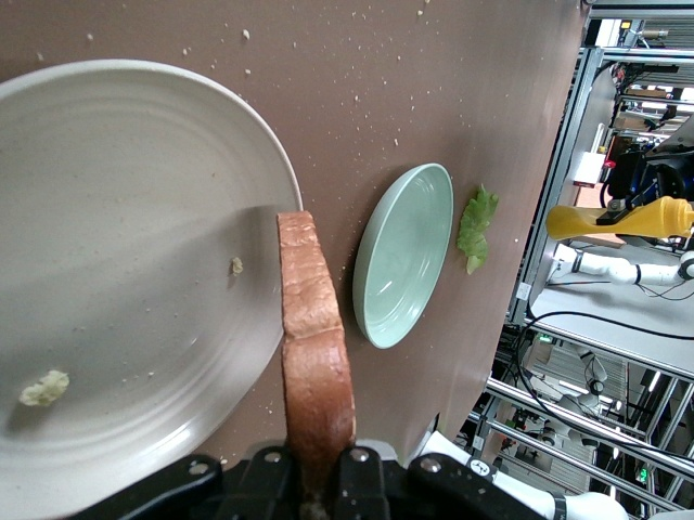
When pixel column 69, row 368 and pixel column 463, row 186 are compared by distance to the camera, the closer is pixel column 69, row 368.
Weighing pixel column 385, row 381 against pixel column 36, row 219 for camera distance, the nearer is pixel column 36, row 219.
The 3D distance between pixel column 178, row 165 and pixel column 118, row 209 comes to 3.5 centimeters.
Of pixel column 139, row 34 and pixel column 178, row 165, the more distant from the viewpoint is pixel column 178, row 165.
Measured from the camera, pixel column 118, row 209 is 18.4 centimeters away.
